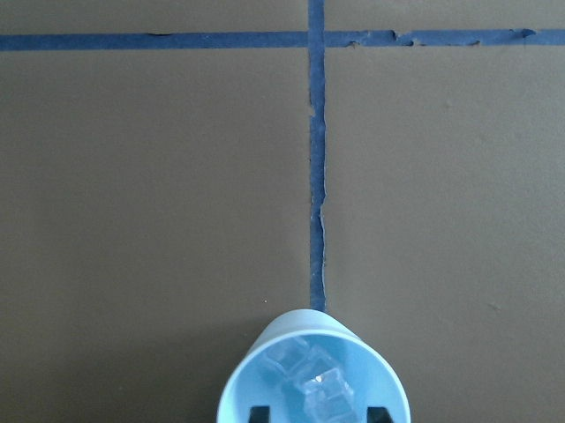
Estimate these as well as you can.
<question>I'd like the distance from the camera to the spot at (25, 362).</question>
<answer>Close to 24.6 cm.</answer>
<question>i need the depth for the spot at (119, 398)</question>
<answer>The camera is 24.5 cm from the spot at (119, 398).</answer>
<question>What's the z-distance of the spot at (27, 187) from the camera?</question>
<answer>Looks like 24.7 cm.</answer>
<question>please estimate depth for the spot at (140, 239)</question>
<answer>It's about 24.7 cm away.</answer>
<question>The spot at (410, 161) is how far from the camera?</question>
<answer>Depth: 24.7 cm.</answer>
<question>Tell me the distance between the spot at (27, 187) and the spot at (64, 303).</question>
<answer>It's about 7.4 cm.</answer>
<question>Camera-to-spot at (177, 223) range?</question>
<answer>It's 24.7 cm away.</answer>
